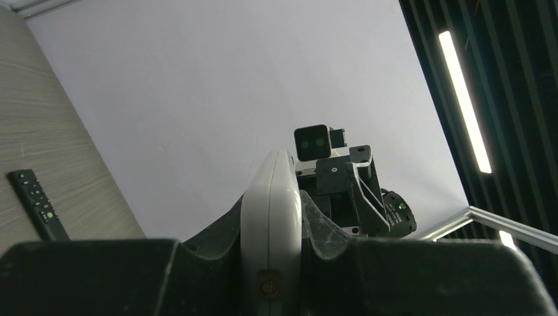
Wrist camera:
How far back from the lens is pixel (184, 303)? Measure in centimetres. 3.7 cm
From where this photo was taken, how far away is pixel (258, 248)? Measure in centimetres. 7.5 cm
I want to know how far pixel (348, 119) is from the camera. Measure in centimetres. 83.9 cm
